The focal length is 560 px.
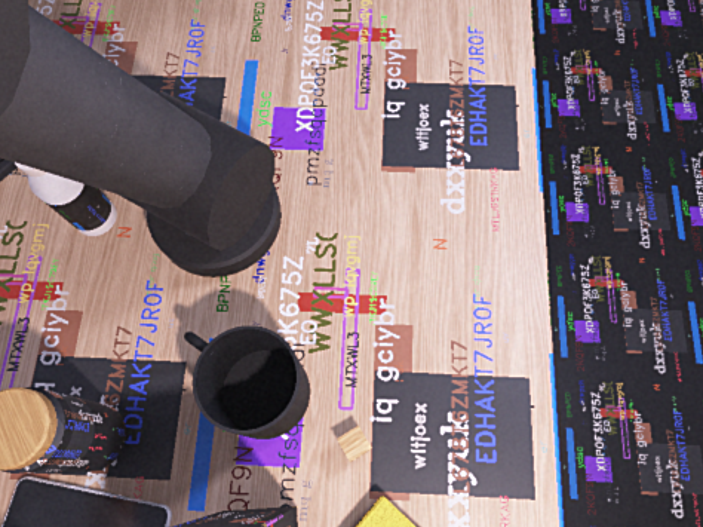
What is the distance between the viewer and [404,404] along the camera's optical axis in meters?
0.561

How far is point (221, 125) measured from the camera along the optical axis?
513 mm

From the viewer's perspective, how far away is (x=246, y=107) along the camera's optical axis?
68.5cm

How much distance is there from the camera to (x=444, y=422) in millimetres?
554

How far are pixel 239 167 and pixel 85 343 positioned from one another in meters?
0.268

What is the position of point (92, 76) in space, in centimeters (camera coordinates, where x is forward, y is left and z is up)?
(32.6, 14.8, 10.7)

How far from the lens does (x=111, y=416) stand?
53.1 centimetres

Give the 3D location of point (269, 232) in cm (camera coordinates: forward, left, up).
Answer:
(59.4, 8.7, 3.3)

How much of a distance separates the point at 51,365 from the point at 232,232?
0.245 meters

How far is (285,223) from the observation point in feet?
2.072

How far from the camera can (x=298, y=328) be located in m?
0.590

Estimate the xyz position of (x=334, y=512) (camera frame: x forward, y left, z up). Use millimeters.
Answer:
(527, 16, -237)

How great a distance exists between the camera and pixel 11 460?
40.9 centimetres

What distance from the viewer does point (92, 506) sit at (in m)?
0.525

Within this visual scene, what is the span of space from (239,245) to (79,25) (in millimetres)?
396
